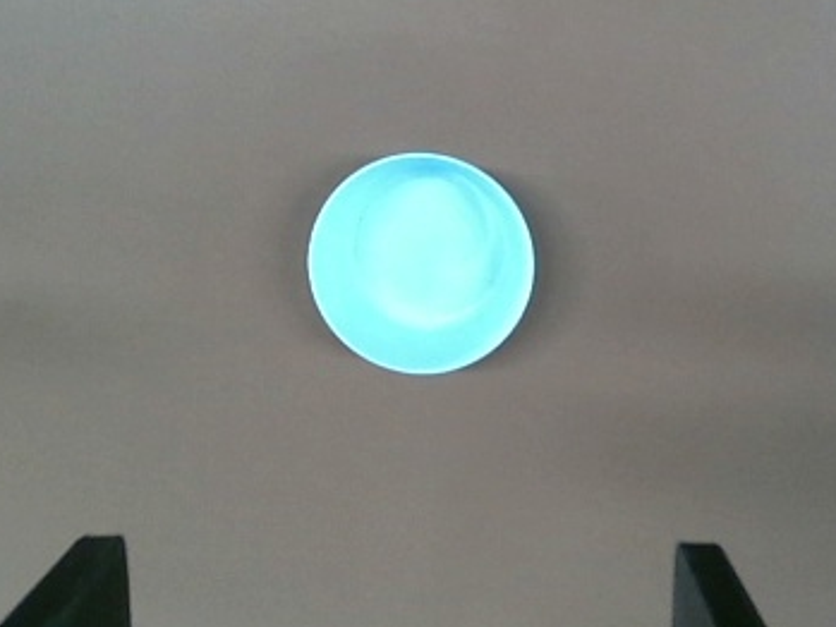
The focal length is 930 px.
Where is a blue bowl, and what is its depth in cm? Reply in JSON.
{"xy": [420, 240], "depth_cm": 52.9}
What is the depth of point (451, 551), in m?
0.564
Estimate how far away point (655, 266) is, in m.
0.532
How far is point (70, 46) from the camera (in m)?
0.526
